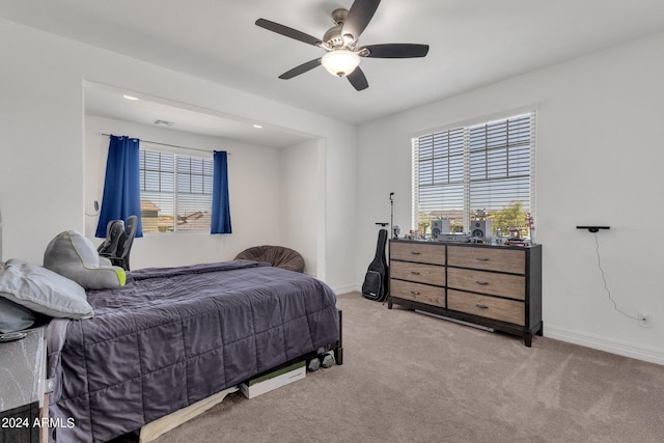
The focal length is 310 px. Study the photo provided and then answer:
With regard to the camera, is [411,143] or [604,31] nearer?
[604,31]

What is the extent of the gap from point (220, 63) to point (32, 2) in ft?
4.22

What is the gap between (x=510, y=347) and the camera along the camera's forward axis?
279 centimetres

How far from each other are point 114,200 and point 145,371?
11.8 feet

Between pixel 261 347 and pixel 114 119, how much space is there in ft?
13.7

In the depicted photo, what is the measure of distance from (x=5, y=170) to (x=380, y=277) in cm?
379

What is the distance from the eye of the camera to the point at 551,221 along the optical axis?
3.06 m

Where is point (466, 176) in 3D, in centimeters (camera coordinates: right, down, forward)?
(162, -54, 378)

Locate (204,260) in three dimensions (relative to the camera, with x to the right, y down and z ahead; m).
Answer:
(-2.16, 0.67, 5.35)

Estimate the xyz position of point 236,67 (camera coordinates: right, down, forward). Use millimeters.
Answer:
(-932, -1491, 3049)

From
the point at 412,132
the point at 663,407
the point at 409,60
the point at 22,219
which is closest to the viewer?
the point at 663,407

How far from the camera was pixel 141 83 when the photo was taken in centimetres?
289

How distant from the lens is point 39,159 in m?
2.41

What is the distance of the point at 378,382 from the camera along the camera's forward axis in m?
2.19

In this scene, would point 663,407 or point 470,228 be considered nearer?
point 663,407

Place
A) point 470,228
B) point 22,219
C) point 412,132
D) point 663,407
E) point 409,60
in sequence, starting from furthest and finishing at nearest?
point 412,132 > point 470,228 > point 409,60 > point 22,219 > point 663,407

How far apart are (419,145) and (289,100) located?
182 centimetres

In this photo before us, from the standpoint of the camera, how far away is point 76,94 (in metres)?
2.56

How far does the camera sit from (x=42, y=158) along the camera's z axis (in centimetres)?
242

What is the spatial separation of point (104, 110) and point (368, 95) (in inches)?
133

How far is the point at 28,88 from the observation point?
2.37 metres

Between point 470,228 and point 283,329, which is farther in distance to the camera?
point 470,228

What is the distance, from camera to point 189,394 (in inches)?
67.2
